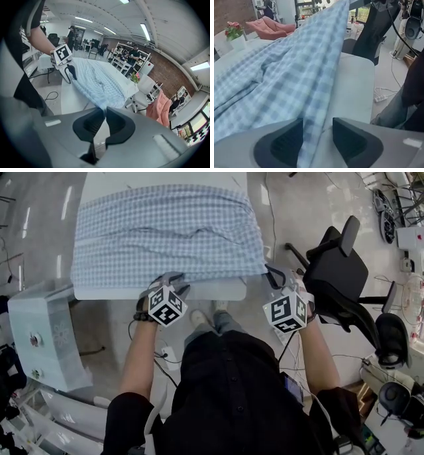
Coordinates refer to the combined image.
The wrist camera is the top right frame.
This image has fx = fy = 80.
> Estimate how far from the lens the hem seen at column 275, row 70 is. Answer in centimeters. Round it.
Approx. 18 centimeters.
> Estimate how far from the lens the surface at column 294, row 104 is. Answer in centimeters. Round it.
Approx. 13 centimeters.
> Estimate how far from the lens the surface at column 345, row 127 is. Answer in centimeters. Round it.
Approx. 8 centimeters.
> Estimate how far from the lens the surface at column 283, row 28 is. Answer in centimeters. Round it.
Approx. 139 centimeters.
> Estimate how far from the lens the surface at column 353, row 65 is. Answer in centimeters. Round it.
Approx. 20 centimeters.
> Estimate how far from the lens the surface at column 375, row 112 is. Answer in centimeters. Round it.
Approx. 86 centimeters.
